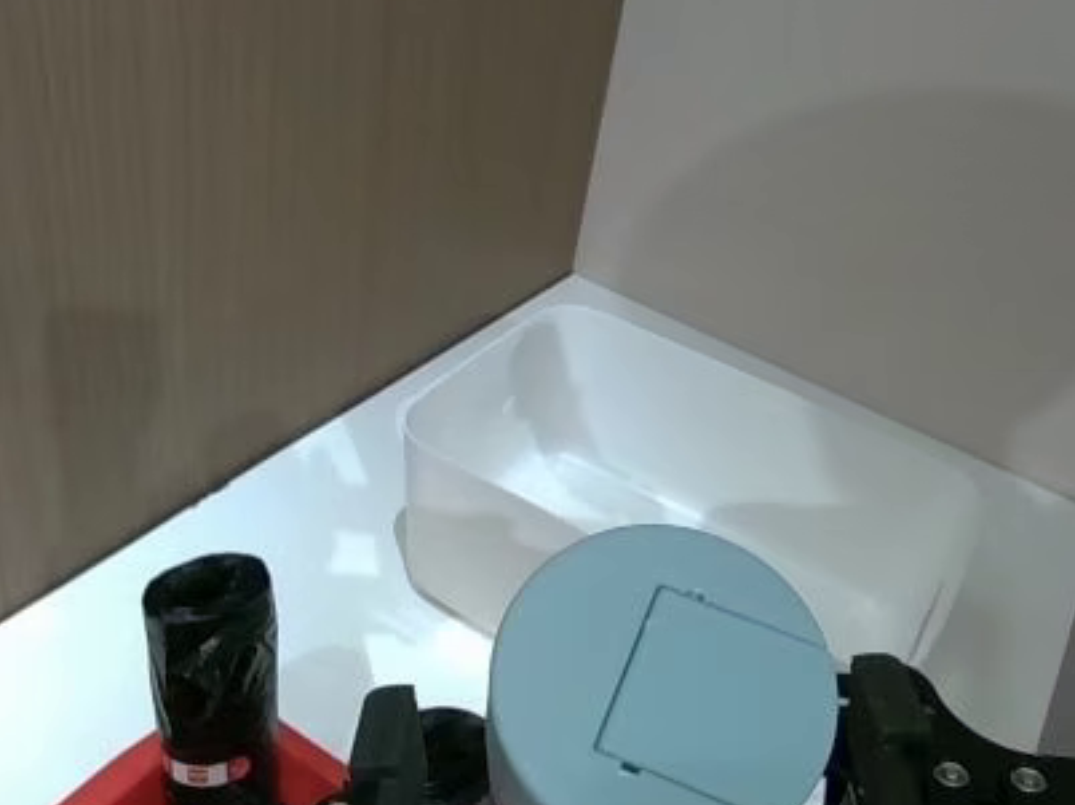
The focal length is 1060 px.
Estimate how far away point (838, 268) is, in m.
0.843
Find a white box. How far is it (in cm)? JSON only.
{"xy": [584, 426], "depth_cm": 74.0}
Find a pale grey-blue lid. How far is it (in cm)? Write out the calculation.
Position in the image: (661, 694)
Endpoints: (490, 714), (835, 714)
Size in the image = 835 - 490 = 345 px
Physical size ≈ 5.5 cm
Depth = focal length × physical size / size in the image = 1060 × 5.5 / 345 = 16.9 cm
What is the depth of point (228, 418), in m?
0.655
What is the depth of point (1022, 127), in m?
0.728
